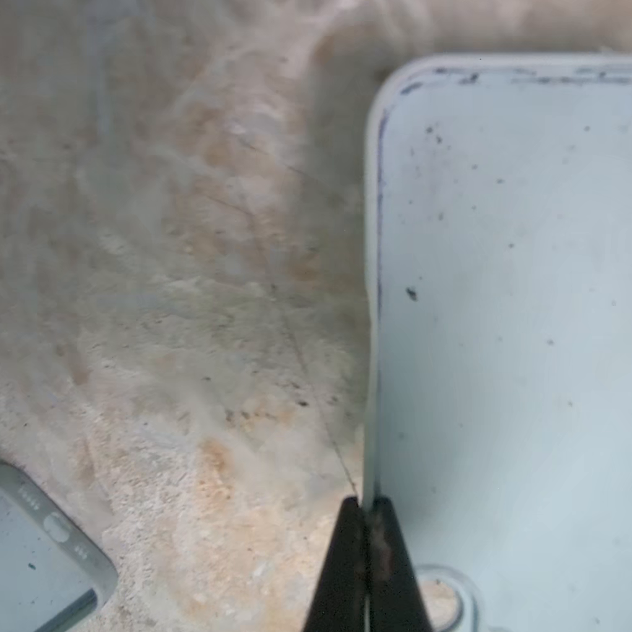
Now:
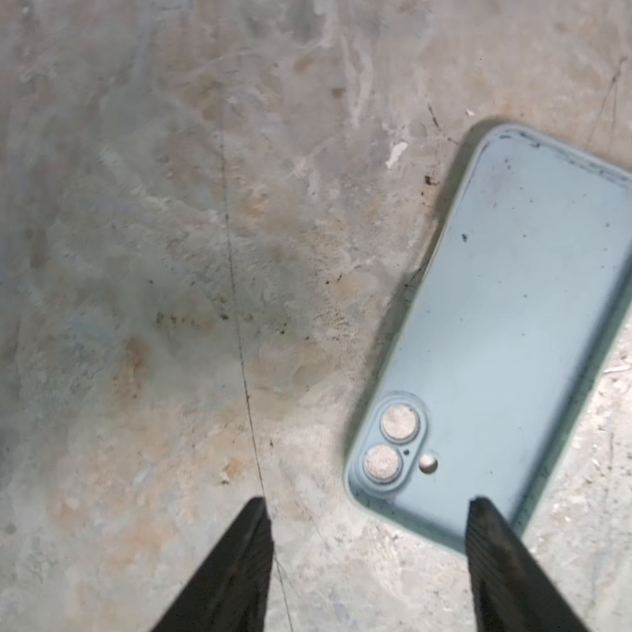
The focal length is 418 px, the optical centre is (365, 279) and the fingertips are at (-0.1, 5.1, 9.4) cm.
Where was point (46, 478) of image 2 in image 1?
[166, 578]
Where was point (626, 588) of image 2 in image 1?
out of view
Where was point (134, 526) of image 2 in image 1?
[266, 613]
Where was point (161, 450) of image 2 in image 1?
[272, 545]
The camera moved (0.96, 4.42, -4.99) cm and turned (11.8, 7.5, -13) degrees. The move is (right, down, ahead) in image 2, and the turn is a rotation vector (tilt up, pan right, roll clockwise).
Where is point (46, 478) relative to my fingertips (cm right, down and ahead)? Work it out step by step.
In image 1: (166, 578)
Lens distortion: small
Corrected for the turn = (166, 578) rotated by (-11.8, -7.5, 13) degrees = (-51, 693)
Disparity in y = 693 - 478 = 215 px
Pixels from centre = 693 - 279 = 414 px
Depth = (focal length × move down - pixels from centre × move ahead) / disparity = (418 × 4.42 - 414 × (-4.99)) / 215 = (1847.56 - (-2065.86)) / 215 = 3913.42 / 215 = 18.2 cm
Right of the camera ≈ -13.9 cm
Down from the camera ≈ 8.1 cm
Offset = (right, down, depth) - fingertips = (-13.9, 8.1, 18.2) - (-0.1, 5.1, 9.4) = (-13.8, 3.0, 8.8) cm
Between the fingers? no
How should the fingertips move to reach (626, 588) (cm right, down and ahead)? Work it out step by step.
In image 1: out of view, so can't triangulate
Depth by eye ≈ 16.7 cm
Right of the camera ≈ 10.5 cm
Down from the camera ≈ 11.6 cm
Offset = (right, down, depth) - fingertips = (10.5, 11.6, 16.7) - (-0.1, 5.1, 9.4) = (10.6, 6.5, 7.3) cm
Between the fingers? no
